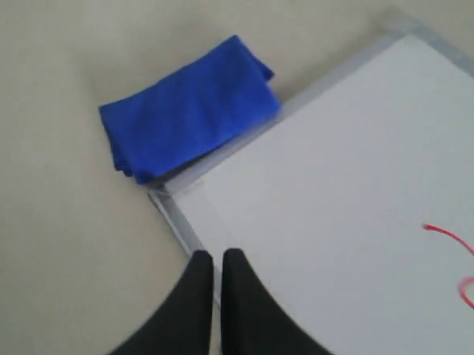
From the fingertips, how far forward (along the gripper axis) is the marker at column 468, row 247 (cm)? ~14.3 cm
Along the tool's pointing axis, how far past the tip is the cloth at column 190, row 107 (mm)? ~231 mm
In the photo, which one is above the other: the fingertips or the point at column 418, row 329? the fingertips
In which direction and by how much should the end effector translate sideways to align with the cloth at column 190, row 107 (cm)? left: 2.2 cm
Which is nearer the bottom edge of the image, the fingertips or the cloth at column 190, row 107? the fingertips
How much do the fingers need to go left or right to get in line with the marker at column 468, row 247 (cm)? right: 18.0 cm
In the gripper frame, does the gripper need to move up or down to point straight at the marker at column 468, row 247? down
